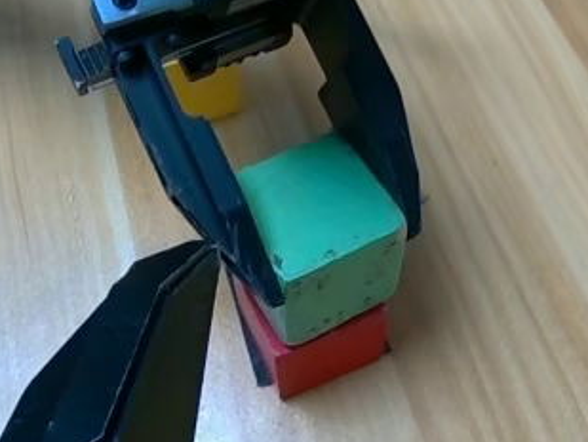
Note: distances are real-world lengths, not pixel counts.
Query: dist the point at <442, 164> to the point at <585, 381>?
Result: 4 inches.
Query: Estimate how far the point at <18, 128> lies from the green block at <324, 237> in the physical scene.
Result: 7 inches.
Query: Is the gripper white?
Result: No, it's black.
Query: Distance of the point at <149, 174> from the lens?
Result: 13 inches.
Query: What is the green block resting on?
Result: The red block.
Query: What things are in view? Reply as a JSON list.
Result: ["green block", "red block", "yellow block", "black gripper", "wooden surface"]
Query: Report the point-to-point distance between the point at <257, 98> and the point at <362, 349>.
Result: 5 inches.
